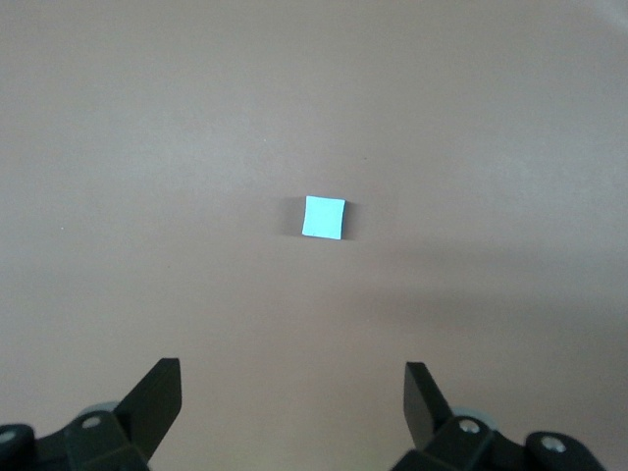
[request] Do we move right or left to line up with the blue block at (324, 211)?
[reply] right
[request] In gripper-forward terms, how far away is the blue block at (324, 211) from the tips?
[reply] approximately 421 mm
